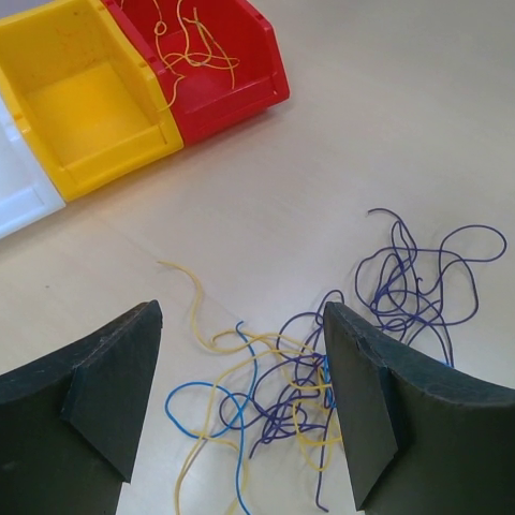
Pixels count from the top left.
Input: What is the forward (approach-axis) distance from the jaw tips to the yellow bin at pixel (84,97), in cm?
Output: The yellow bin at pixel (84,97) is 34.4 cm ahead.
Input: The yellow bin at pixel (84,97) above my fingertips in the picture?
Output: Yes.
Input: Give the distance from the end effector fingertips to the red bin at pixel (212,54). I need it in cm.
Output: roughly 41.2 cm
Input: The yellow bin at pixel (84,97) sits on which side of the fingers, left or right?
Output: Hmm, left.
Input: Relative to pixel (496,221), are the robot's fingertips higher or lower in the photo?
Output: In the photo, the robot's fingertips appear lower than pixel (496,221).
